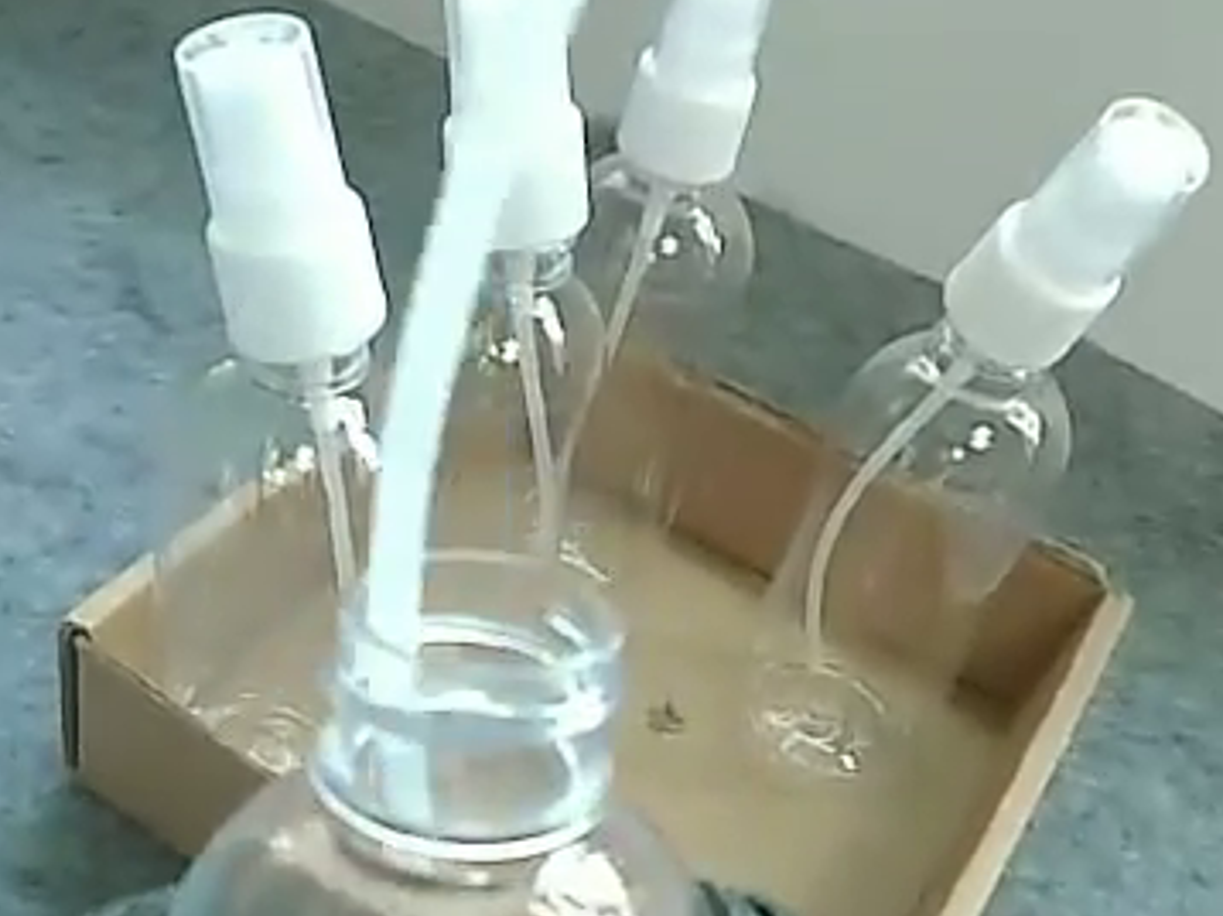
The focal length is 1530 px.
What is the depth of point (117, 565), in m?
0.33
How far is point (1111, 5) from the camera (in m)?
0.42
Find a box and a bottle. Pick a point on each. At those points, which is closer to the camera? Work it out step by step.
Box: at (886, 859), depth ≈ 31.1 cm
Bottle: at (954, 422), depth ≈ 26.7 cm
Compare the depths: 26.7 < 31.1
Closer: bottle
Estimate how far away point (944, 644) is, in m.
0.32
